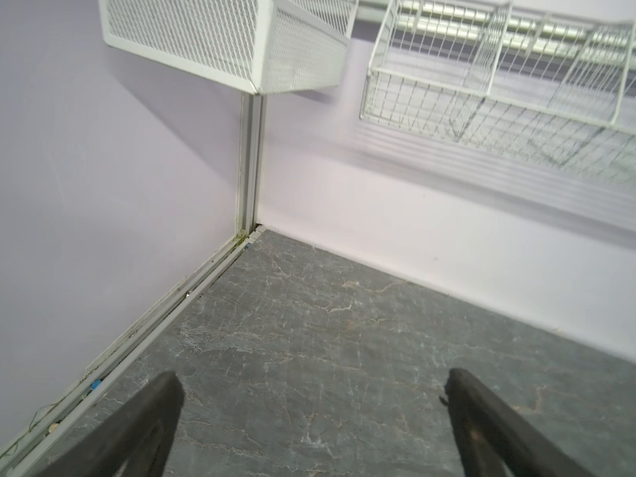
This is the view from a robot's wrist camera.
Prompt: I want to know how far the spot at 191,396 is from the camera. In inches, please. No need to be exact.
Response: 11 in from the camera.

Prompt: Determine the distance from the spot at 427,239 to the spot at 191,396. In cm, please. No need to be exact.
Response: Best guess: 45 cm.

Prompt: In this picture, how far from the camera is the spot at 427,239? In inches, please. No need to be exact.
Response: I'd estimate 21 in.

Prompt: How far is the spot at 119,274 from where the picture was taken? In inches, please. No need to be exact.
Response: Approximately 13 in.

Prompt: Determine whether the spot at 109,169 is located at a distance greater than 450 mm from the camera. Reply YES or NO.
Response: NO

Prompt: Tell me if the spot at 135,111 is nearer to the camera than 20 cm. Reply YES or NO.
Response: NO

